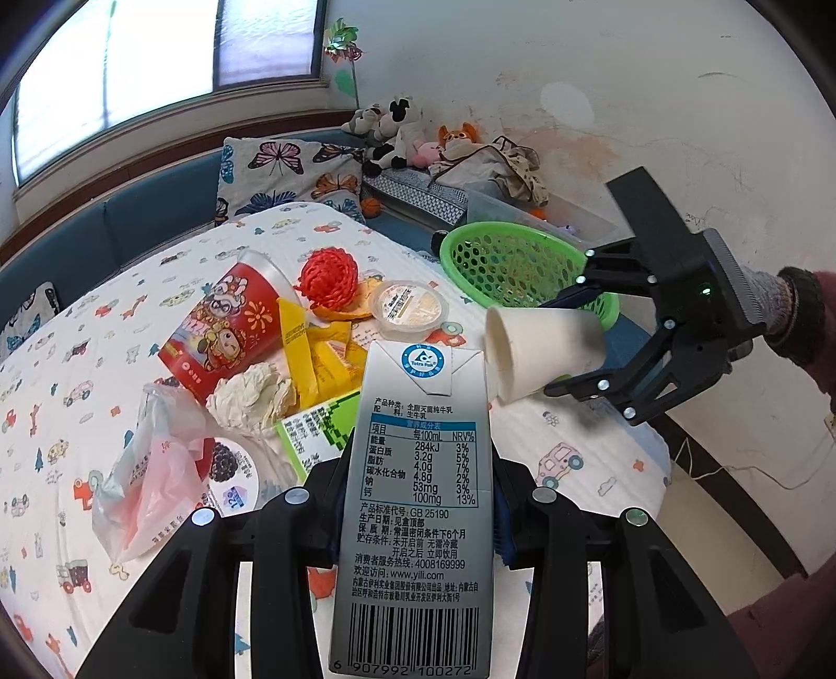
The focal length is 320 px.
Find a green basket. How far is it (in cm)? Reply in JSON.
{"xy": [512, 266], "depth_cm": 55.1}
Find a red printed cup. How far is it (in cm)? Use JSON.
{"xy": [229, 324], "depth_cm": 21.0}
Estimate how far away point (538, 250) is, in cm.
51.8
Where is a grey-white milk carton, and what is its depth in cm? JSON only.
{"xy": [418, 496], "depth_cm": 8.8}
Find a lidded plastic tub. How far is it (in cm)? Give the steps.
Pixel: (407, 308)
Edges: (370, 311), (448, 311)
Apparent size = 448 - 370 = 78 px
Physical size ≈ 6.9 cm
Depth = focal length × physical size / apparent size = 320 × 6.9 / 78 = 28.3 cm
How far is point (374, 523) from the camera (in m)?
0.08
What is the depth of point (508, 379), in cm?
23.2
